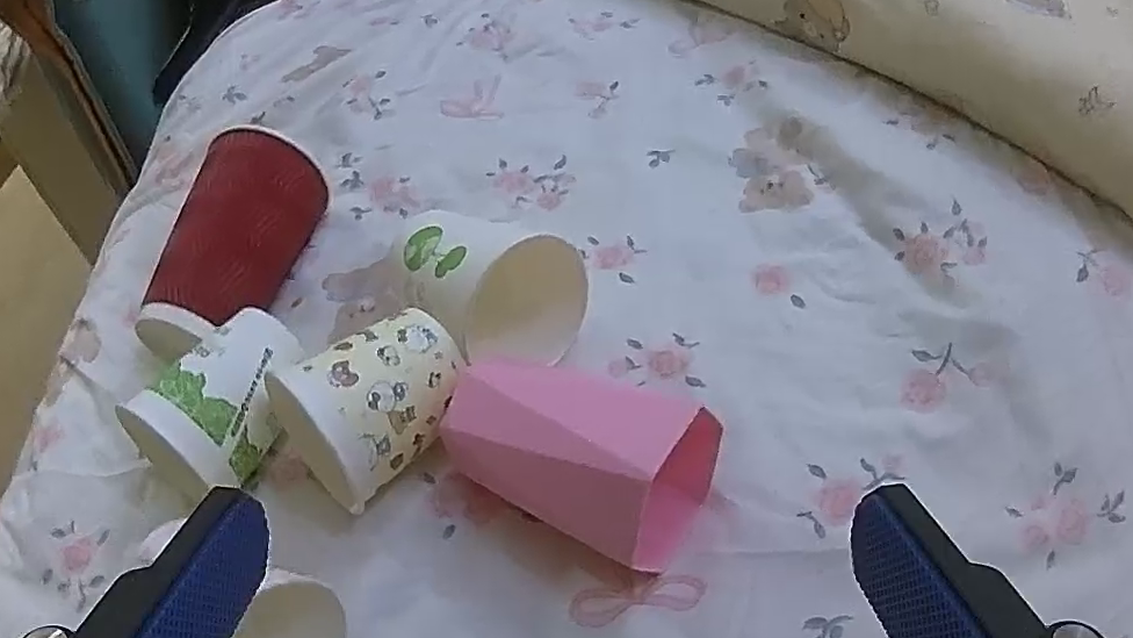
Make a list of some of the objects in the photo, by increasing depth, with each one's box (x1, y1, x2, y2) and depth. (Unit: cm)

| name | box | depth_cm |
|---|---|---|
| pink paper cup | [441, 360, 722, 572] | 22.9 |
| white paper cup | [266, 308, 462, 514] | 26.4 |
| white paper cup | [116, 309, 302, 504] | 27.5 |
| white paper cup | [394, 212, 589, 365] | 30.5 |
| red paper cup | [136, 126, 329, 361] | 37.4 |

